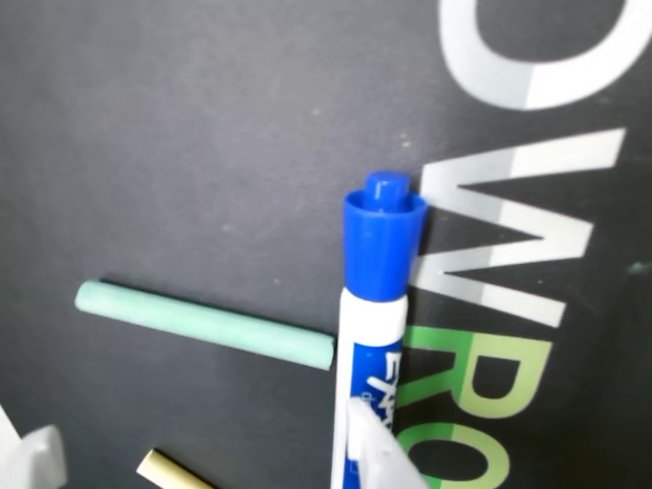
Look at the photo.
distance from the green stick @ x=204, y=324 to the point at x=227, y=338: 0.3 inches.
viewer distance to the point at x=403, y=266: 3.1 inches.
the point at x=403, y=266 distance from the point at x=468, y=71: 1.7 inches.
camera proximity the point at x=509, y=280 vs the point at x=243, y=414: The point at x=509, y=280.
